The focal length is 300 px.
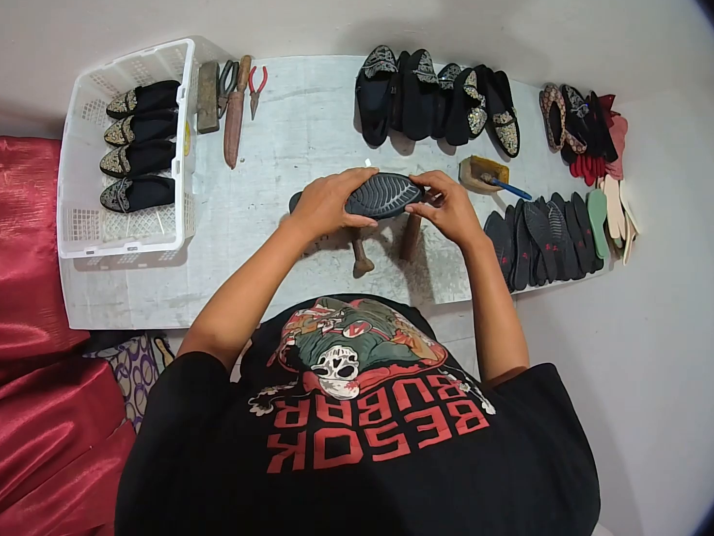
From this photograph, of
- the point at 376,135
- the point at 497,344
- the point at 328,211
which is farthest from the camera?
the point at 376,135

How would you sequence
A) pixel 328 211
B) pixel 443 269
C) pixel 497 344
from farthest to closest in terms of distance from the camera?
1. pixel 443 269
2. pixel 328 211
3. pixel 497 344

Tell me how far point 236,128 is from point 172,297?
437mm

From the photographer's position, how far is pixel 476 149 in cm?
73.9

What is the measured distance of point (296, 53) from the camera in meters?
0.608

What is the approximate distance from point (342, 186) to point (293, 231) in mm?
108

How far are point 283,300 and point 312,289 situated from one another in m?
0.078

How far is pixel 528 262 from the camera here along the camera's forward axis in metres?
0.777

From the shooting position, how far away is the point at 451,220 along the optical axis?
1.515ft

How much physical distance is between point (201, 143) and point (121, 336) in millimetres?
893

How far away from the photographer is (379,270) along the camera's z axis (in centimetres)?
71.3

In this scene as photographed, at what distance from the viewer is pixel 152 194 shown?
22.67 inches

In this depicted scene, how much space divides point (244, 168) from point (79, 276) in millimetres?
564

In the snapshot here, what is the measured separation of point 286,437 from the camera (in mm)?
194

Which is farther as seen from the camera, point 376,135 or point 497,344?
point 376,135

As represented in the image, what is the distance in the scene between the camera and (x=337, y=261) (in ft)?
2.282

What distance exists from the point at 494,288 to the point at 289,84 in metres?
0.651

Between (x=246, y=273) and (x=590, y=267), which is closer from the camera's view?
(x=246, y=273)

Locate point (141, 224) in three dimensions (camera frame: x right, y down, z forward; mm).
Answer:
(-522, -107, 583)

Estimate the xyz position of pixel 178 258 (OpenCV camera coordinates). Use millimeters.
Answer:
(-420, -22, 617)

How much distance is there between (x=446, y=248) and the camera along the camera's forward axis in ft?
2.456

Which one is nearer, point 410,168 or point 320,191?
point 320,191

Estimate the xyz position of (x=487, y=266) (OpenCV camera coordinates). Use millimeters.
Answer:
(207, -2, 440)
